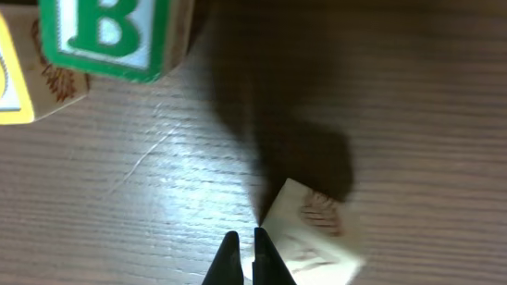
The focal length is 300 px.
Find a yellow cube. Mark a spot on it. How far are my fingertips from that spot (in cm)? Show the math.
Where the fingertips would meet: at (237, 256), depth ≈ 9.5 cm
Yellow cube: at (7, 88), depth ≈ 7.8 cm
Ahead = object depth − fingertip depth = 7.8 − 9.5 = -1.7 cm
Right of the fingertips ≈ -6.1 cm
Down from the fingertips ≈ -5.0 cm
Straight-line distance = √(ahead² + right² + down²) = √((-1.7)² + (-6.1)² + (-5.0)²) = 8.1 cm
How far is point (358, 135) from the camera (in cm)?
11.2
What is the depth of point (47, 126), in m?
0.115
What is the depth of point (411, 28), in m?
0.097
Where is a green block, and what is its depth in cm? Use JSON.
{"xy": [117, 23], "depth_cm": 7.0}
